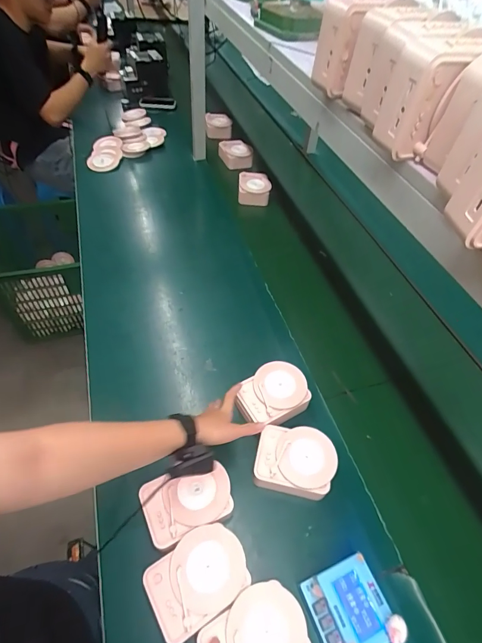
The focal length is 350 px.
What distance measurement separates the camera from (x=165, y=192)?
3.860ft

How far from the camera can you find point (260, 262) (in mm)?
1118

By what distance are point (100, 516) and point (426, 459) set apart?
553 millimetres

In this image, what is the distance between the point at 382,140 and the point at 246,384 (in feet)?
1.46

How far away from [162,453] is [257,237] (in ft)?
2.80

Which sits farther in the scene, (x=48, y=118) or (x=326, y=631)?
(x=48, y=118)

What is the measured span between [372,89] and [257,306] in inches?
19.48

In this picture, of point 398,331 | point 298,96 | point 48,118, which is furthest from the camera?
point 48,118

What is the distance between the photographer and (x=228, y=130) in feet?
4.77

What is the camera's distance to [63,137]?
1.58m

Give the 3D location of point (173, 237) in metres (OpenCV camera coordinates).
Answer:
(-0.234, -0.288, 1.245)

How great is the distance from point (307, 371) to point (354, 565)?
35.7cm

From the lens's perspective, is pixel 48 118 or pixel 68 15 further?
pixel 68 15

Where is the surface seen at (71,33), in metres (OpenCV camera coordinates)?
(-0.884, -1.498, 1.944)

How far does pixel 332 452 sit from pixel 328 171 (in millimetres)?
1237

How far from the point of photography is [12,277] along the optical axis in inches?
55.18

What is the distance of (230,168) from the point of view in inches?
51.86

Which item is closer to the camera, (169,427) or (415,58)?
(415,58)

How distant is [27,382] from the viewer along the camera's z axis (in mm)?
1653

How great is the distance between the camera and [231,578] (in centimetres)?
45.7

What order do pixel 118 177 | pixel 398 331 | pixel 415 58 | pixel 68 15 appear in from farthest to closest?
pixel 68 15, pixel 118 177, pixel 398 331, pixel 415 58

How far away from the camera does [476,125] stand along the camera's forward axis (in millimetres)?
291

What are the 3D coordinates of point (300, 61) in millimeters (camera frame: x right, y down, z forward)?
(114, -493, 689)
